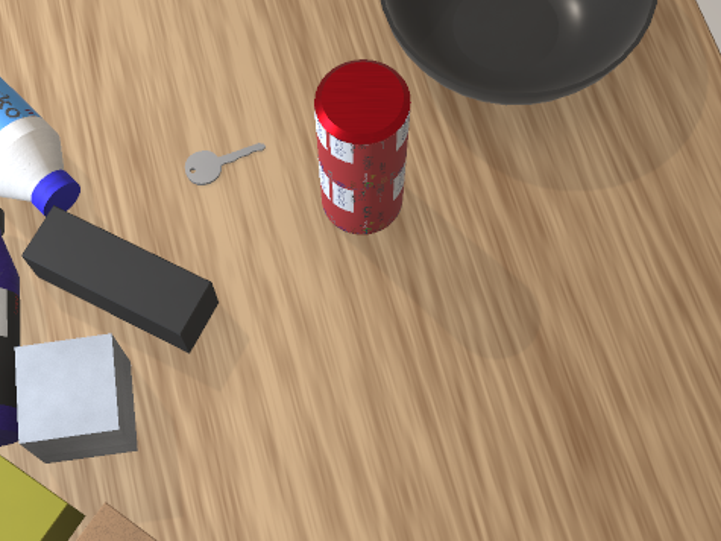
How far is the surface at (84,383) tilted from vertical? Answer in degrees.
90 degrees.
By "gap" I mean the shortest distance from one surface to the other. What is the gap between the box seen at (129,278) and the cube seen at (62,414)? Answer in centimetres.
2.1 cm.
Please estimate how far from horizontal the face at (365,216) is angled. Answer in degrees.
90 degrees.
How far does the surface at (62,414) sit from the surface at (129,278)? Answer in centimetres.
9.6 cm.
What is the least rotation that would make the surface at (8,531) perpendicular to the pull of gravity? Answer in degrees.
0 degrees.
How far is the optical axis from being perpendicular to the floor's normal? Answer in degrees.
69 degrees.
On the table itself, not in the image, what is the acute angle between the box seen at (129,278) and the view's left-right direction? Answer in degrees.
27 degrees.
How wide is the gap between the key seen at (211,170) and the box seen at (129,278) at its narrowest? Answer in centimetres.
6.6 cm.
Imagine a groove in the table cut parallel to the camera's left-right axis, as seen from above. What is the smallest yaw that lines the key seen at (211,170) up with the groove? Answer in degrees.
12 degrees.
